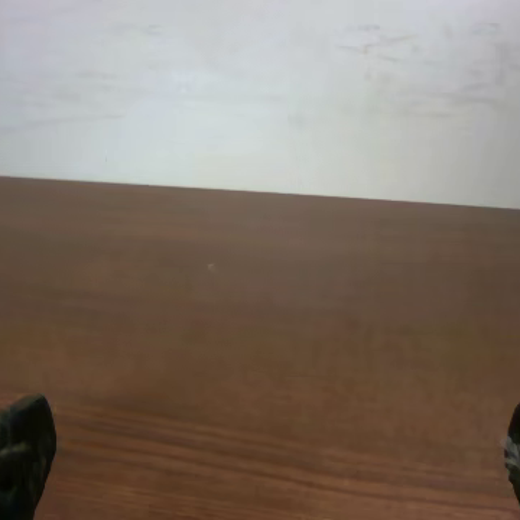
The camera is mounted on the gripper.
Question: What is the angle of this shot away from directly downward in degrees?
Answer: 59

